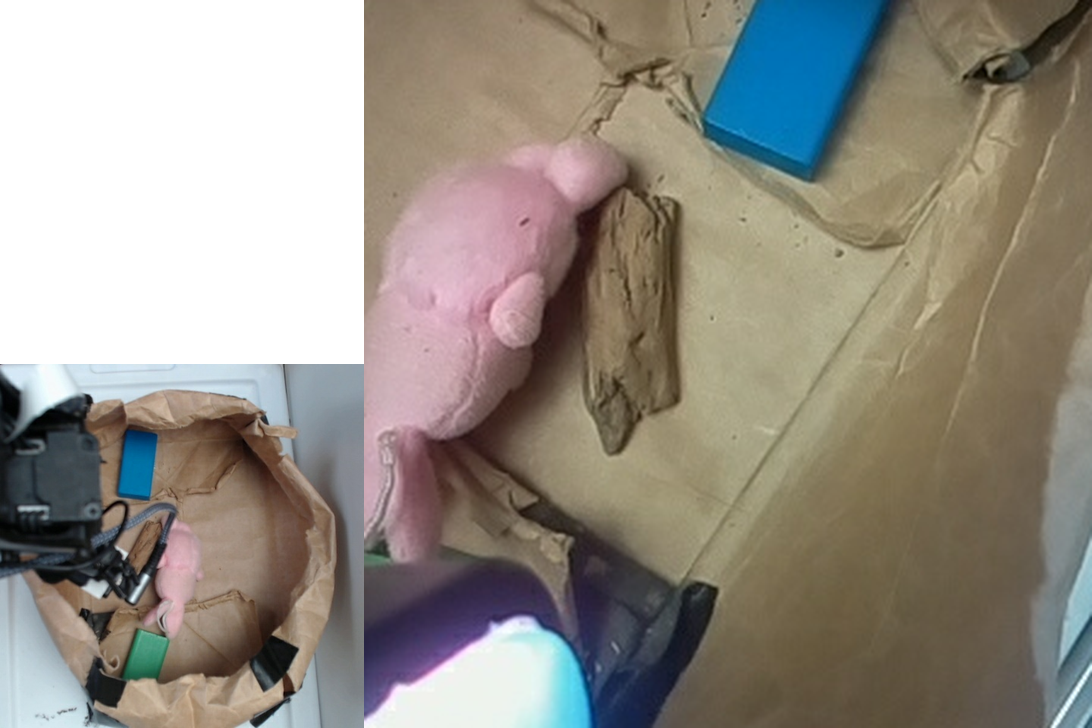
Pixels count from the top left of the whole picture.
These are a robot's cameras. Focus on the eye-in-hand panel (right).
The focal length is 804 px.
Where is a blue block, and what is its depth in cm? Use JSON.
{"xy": [804, 42], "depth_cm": 19.7}
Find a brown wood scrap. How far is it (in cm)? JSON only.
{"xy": [632, 316], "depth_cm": 19.5}
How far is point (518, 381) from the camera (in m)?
0.187
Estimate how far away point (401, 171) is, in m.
0.201
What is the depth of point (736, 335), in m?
0.211
